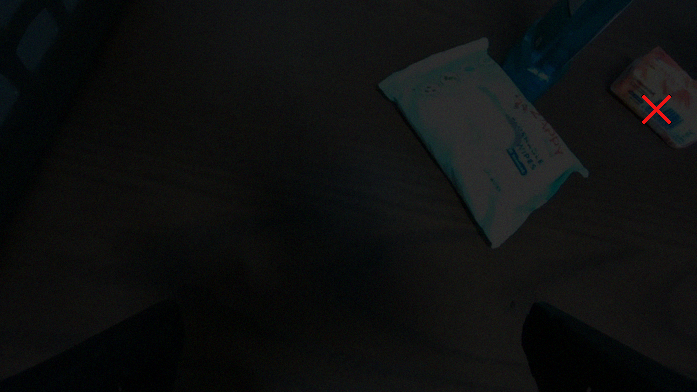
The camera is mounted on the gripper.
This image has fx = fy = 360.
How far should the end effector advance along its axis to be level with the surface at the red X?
21.3 centimetres

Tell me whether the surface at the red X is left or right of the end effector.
right

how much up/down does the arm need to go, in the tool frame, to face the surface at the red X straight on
up: 1.2 centimetres

